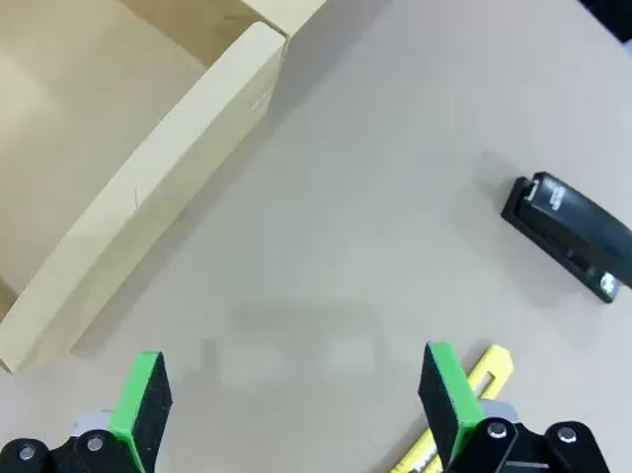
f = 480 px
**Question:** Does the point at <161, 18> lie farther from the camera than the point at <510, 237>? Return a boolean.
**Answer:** False

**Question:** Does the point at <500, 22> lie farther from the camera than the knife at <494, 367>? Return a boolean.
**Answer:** True

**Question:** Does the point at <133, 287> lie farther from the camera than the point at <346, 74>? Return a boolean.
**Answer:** False

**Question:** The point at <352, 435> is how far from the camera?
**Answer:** About 26.1cm.

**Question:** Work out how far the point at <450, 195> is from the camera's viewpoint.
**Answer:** About 29.2cm.

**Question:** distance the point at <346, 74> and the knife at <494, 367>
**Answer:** About 20.6cm.

